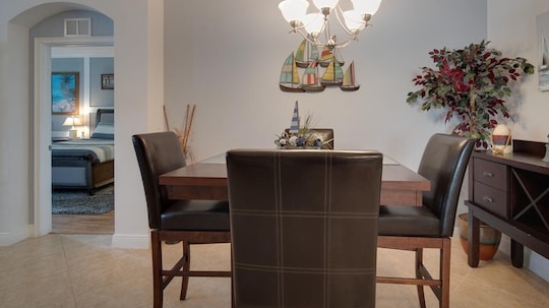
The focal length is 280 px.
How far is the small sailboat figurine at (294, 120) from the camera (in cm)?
180.6
